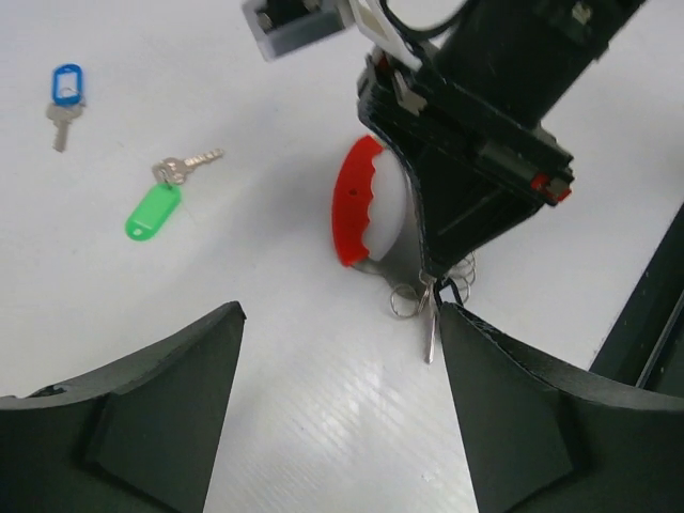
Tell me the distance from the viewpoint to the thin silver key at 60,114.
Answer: 32.5 cm.
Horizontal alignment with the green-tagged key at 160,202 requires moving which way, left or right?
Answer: Left.
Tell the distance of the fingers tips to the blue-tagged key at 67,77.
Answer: 34.0 cm.
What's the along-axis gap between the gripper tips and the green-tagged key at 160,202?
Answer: 13.7 cm.
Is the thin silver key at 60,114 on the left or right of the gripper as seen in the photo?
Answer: Left.
